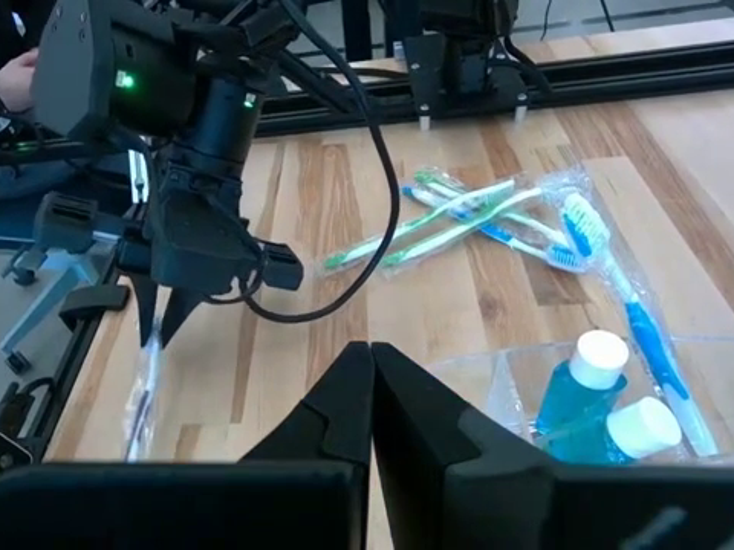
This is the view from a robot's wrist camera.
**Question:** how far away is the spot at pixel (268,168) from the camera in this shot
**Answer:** 550 millimeters.

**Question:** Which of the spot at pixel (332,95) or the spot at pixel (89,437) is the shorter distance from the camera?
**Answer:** The spot at pixel (89,437).

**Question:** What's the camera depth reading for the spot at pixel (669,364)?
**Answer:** 263 millimeters.

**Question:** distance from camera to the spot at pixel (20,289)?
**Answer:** 1605 millimeters.

